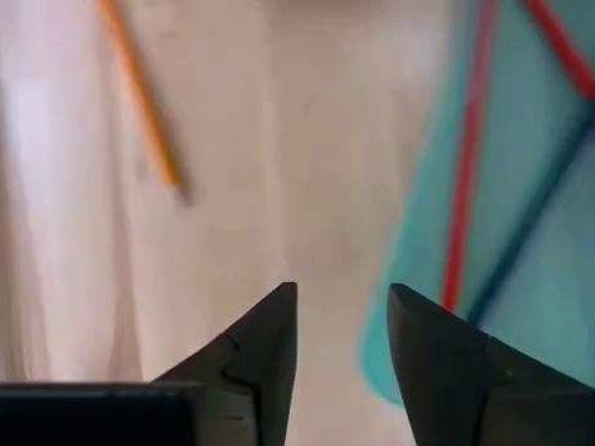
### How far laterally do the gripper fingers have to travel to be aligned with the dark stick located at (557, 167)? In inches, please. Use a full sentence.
The left/right displacement of the dark stick located at (557, 167) relative to the tool tip is 4.3 in to the right.

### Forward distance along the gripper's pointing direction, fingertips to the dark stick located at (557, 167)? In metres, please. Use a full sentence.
For the fingertips to be even with the dark stick located at (557, 167), the arm must advance 0.101 m.

